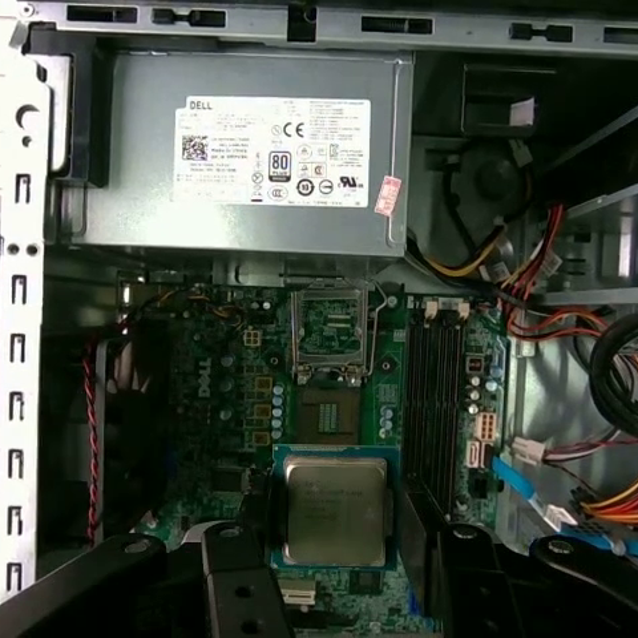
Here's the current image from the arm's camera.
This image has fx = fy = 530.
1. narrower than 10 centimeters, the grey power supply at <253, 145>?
yes
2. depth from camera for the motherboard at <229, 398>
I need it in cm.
35.5 centimeters
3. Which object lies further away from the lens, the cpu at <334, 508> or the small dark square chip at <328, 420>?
the small dark square chip
